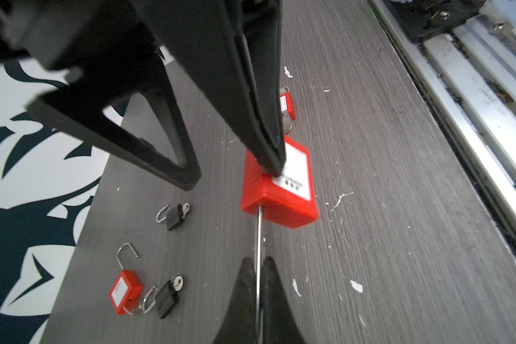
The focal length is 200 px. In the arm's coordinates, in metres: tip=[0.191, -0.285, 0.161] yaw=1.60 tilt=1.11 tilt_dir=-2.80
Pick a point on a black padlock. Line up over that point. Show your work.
Black padlock: at (167, 296)
Where the gripper would land: (333, 279)
Gap right in the image ~ -0.222 m
Gap up in the image ~ -0.015 m
Image right, in the arm's axes = (cos(yaw), sin(yaw)) = (cos(1.60), sin(1.60)) = (-0.029, 1.000)
Image up, in the arm's axes = (-sin(yaw), cos(yaw)) = (-1.000, -0.029)
Move = gap right * image right + gap up * image up = -0.222 * (-0.029, 1.000) + (-0.015) * (-1.000, -0.029) = (0.021, -0.222) m
Target = tip + move = (0.191, -0.285) + (0.021, -0.222) = (0.212, -0.507) m
Distance to move = sqrt(0.021**2 + (-0.222)**2) = 0.223 m
Lined up before moving (within 0.02 m)? 0.223 >= 0.02, so no
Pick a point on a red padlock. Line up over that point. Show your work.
Red padlock: at (124, 294)
Where the gripper would land: (333, 279)
Gap right in the image ~ -0.304 m
Gap up in the image ~ -0.012 m
Image right, in the arm's axes = (cos(yaw), sin(yaw)) = (cos(1.60), sin(1.60)) = (-0.029, 1.000)
Image up, in the arm's axes = (-sin(yaw), cos(yaw)) = (-1.000, -0.029)
Move = gap right * image right + gap up * image up = -0.304 * (-0.029, 1.000) + (-0.012) * (-1.000, -0.029) = (0.021, -0.304) m
Target = tip + move = (0.191, -0.285) + (0.021, -0.304) = (0.212, -0.589) m
Distance to move = sqrt(0.021**2 + (-0.304)**2) = 0.305 m
Lined up before moving (within 0.02 m)? 0.305 >= 0.02, so no
